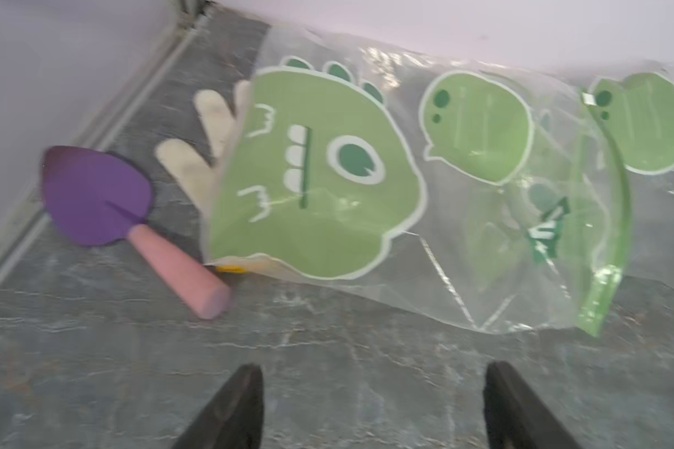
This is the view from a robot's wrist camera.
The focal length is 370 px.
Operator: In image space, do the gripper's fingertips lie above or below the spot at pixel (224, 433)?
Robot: above
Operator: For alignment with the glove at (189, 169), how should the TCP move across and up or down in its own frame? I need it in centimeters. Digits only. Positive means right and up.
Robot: [-16.7, -6.8]
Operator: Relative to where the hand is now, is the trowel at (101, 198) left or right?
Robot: left
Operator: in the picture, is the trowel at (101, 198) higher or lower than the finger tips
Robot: higher
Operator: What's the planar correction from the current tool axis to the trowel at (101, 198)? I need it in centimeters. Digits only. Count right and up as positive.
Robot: [-22.8, -7.5]
